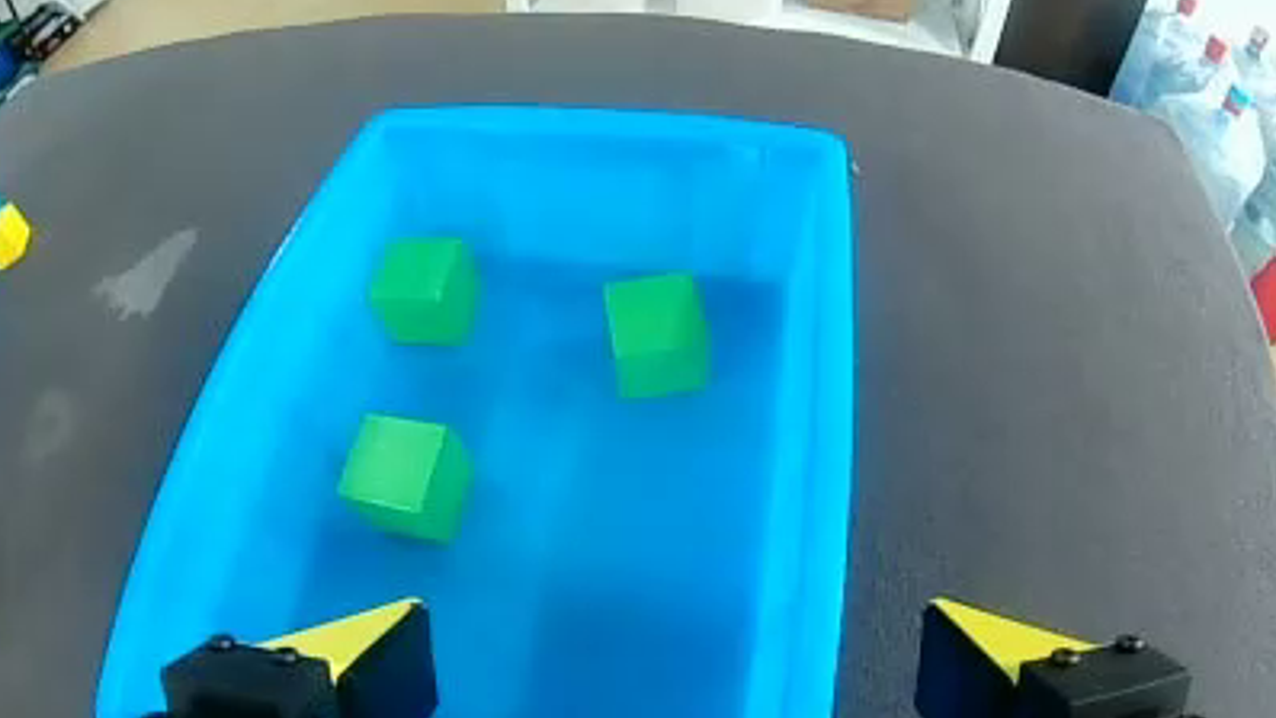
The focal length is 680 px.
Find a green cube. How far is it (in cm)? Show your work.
Pixel: (655, 315)
Edge pixels: (650, 276), (668, 393)
Apparent size = sqrt((668 - 650)^2 + (393 - 276)^2) = 118 px
True size ≈ 3.9 cm
Distance from the camera = focal length * true size / apparent size = 680 * 3.9 / 118 = 22.5 cm
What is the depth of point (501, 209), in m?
0.241
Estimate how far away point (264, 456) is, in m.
0.176
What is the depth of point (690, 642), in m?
0.188
